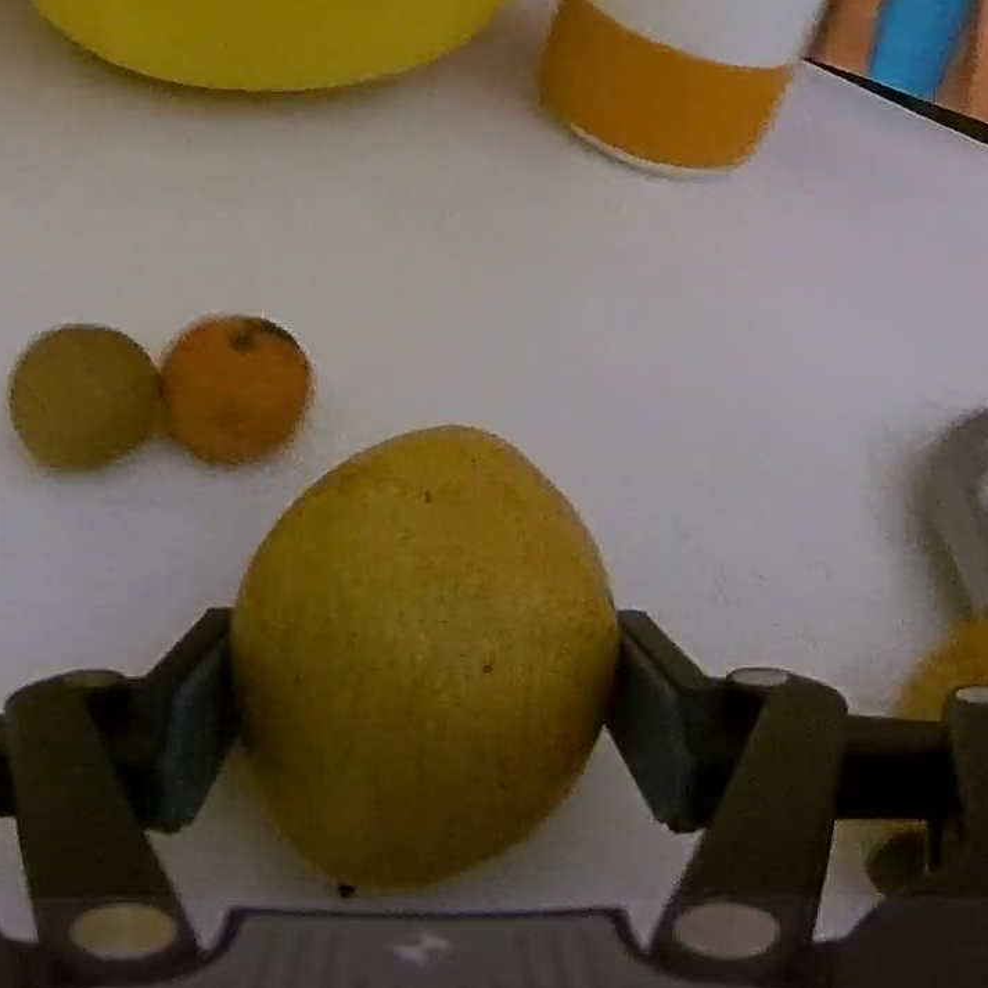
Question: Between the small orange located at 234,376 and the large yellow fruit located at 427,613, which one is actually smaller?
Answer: The small orange

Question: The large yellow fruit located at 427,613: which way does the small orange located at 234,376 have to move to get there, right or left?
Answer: Right

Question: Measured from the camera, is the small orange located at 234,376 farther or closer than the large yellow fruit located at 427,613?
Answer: Farther

